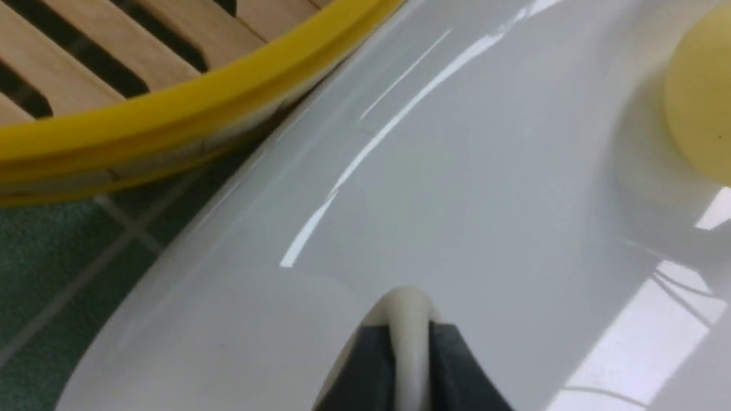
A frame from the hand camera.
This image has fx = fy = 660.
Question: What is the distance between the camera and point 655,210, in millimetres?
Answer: 189 mm

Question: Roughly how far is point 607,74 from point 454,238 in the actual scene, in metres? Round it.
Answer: 0.07 m

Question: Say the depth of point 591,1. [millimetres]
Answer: 187 mm

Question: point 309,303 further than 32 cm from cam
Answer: nope

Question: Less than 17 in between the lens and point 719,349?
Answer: yep

